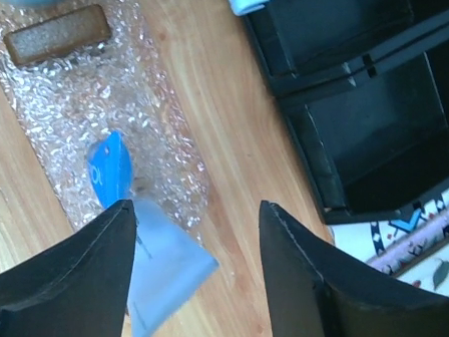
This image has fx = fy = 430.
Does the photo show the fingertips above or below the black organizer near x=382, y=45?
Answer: Below.
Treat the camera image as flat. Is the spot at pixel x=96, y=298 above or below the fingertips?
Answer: Below.
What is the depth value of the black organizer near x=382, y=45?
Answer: Approx. 30.5cm.
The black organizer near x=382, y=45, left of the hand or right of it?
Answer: Right.
